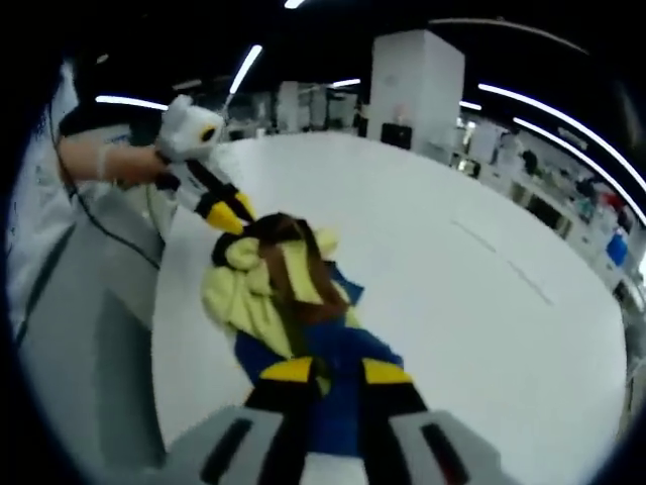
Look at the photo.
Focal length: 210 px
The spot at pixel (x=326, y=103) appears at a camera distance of 484.1 centimetres.
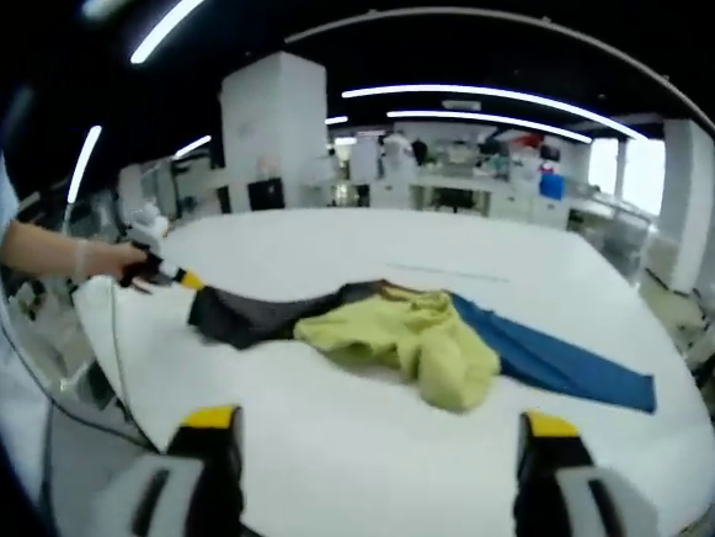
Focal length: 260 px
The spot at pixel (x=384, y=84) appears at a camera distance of 400.2 centimetres.
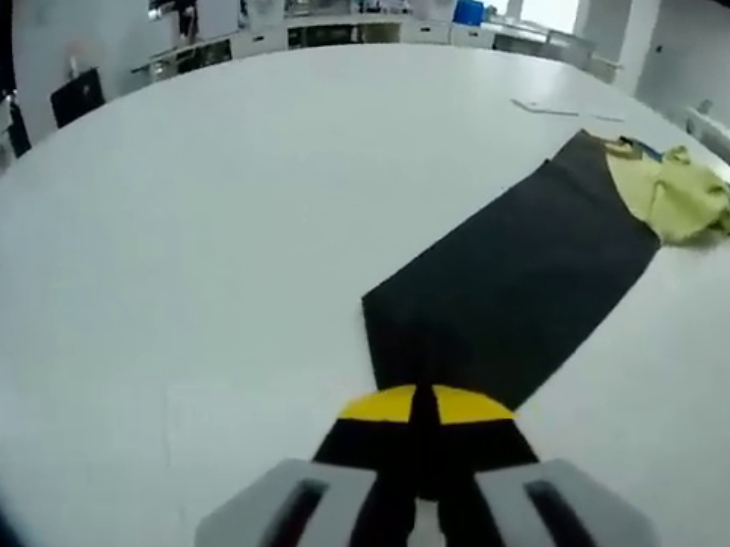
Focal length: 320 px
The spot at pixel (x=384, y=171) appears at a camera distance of 26.8 centimetres.
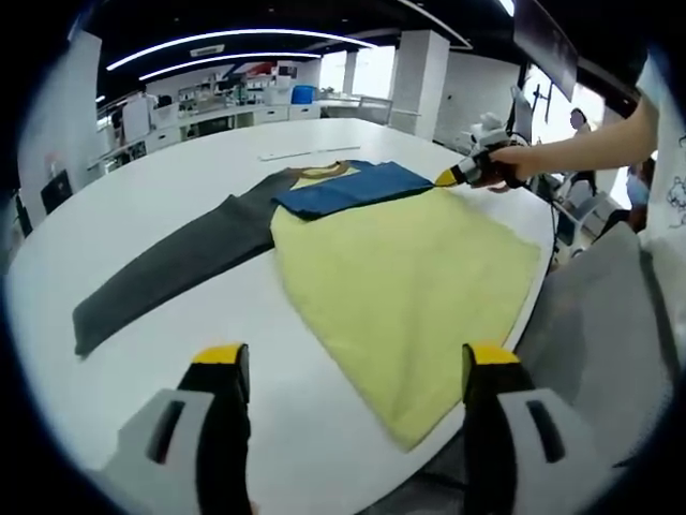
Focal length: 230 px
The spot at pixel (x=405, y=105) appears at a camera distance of 379.6 centimetres.
